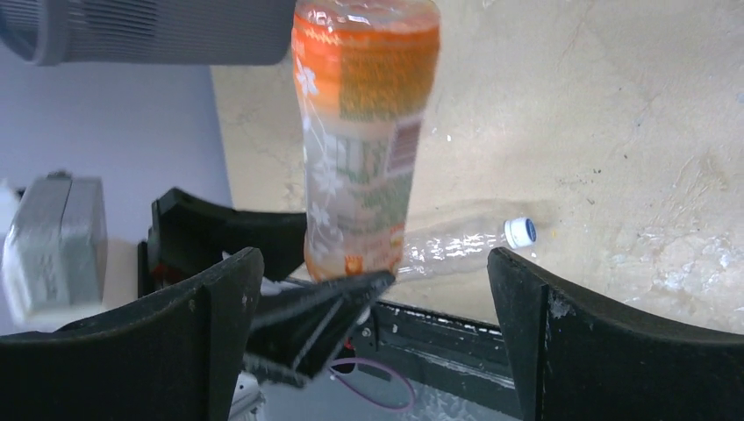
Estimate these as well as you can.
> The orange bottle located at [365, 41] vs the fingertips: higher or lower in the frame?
Higher
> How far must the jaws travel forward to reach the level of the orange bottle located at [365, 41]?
~55 mm
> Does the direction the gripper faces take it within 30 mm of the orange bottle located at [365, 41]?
No
